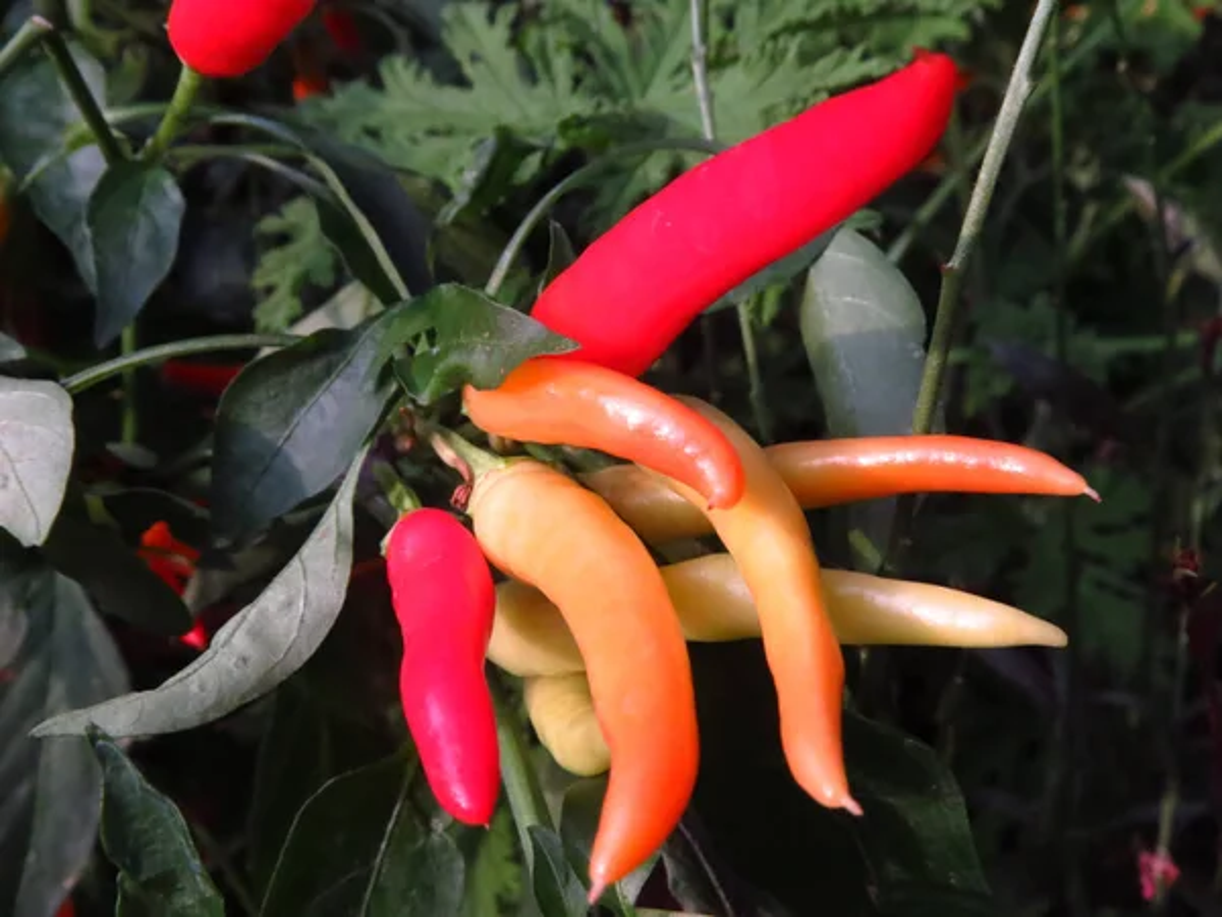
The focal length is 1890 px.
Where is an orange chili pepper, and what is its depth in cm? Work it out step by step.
Position in the image: (850, 477)
Opposite edges: (593, 490), (1078, 473)
Size in the image = sqrt((1078 - 593)^2 + (490 - 473)^2) = 485 px
Actual size: about 7.7 cm
Depth = focal length * actual size / size in the image = 1890 * 7.7 / 485 = 30.0 cm
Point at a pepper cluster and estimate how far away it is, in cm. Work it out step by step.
Position in the image: (681, 490)
Opposite edges: (485, 820), (925, 56)
Size in the image = sqrt((925 - 485)^2 + (820 - 56)^2) = 882 px
Actual size: about 13.5 cm
Depth = focal length * actual size / size in the image = 1890 * 13.5 / 882 = 28.9 cm
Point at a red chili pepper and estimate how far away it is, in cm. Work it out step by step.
Position in the image: (744, 217)
Opposite edges: (557, 331), (956, 74)
Size in the image = sqrt((956 - 557)^2 + (331 - 74)^2) = 475 px
Actual size: about 7.3 cm
Depth = focal length * actual size / size in the image = 1890 * 7.3 / 475 = 29.0 cm
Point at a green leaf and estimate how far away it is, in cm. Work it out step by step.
Position in the image: (243, 642)
Opposite edges: (35, 732), (361, 459)
Size in the image = sqrt((361 - 35)^2 + (732 - 459)^2) = 425 px
Actual size: about 7.0 cm
Depth = focal length * actual size / size in the image = 1890 * 7.0 / 425 = 31.1 cm
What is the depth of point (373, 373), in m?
0.333
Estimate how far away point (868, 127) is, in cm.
28.4
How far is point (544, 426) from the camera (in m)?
0.296
